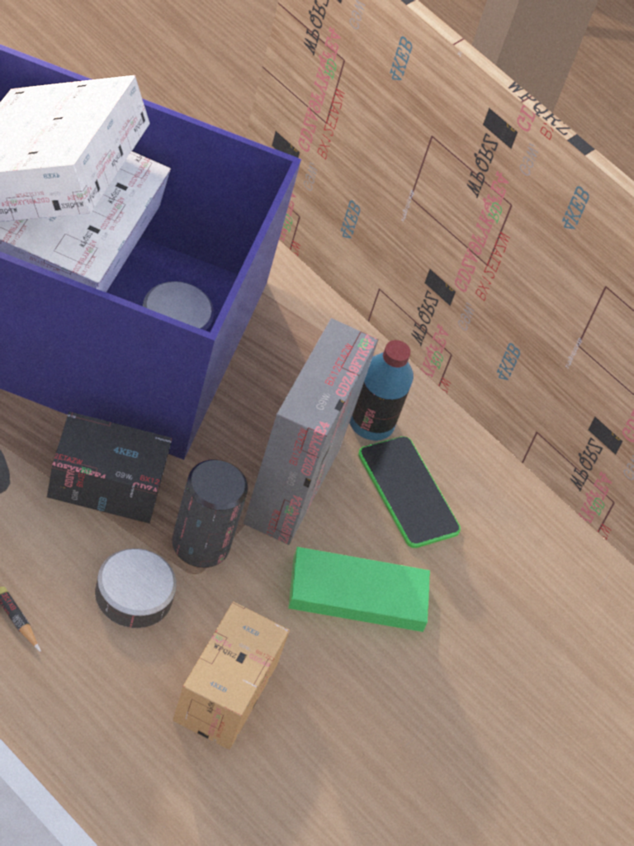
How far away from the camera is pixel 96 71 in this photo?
400.8cm

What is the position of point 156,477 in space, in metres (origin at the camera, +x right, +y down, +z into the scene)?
(-0.176, 0.060, 2.318)

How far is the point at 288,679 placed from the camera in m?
2.274

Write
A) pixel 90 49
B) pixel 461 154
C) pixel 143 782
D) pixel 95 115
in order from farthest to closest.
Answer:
pixel 90 49, pixel 461 154, pixel 95 115, pixel 143 782

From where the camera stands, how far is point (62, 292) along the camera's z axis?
2267mm

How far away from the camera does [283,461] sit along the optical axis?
7.455 ft

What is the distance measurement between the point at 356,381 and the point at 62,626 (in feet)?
1.344

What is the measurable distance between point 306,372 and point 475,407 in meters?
0.777

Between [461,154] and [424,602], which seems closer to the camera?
[424,602]

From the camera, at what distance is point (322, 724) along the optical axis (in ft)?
7.377

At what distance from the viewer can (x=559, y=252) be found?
271.4cm

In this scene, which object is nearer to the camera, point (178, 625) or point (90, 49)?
point (178, 625)

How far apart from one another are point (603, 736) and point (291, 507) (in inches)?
16.67

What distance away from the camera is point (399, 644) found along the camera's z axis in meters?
2.329

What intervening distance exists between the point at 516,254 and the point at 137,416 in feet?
2.111

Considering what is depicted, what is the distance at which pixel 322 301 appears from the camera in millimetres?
2606

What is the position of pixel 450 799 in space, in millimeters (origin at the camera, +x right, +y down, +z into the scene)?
(141, 397, 2226)
